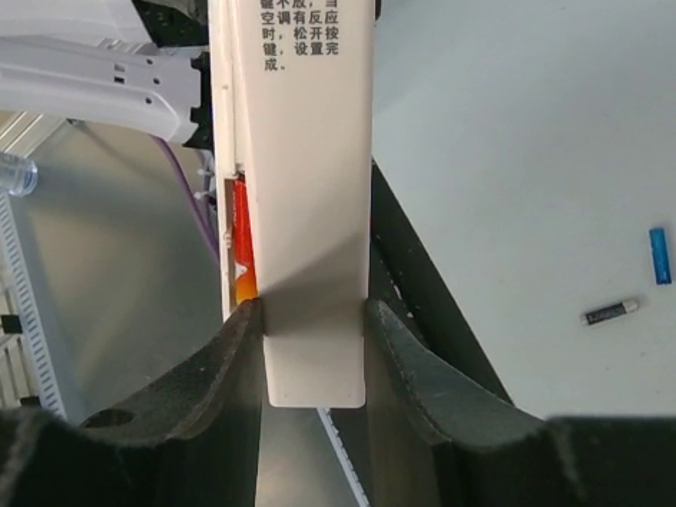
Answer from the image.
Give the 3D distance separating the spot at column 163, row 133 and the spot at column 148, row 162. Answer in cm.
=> 25.6
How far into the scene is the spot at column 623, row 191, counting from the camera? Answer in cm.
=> 45.8
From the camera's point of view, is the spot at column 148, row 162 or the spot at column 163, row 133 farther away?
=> spot at column 148, row 162
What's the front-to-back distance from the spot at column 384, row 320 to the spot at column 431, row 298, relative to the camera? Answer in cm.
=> 40.0
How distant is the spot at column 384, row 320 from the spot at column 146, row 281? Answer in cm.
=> 60.6
